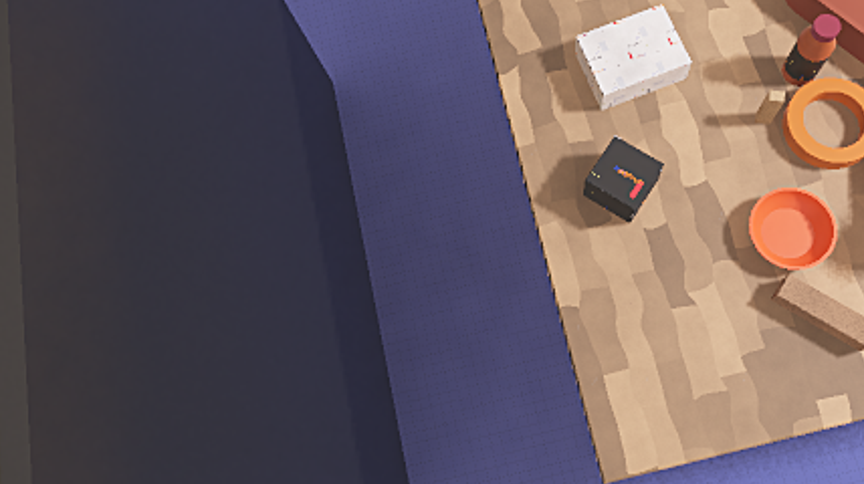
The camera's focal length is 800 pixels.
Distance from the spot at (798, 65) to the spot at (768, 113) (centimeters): 7.0
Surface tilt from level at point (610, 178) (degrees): 1
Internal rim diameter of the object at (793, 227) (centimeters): 9.3
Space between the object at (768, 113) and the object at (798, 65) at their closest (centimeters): 5.2
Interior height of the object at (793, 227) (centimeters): 2.3
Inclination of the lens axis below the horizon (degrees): 73
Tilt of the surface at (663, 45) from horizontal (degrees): 0
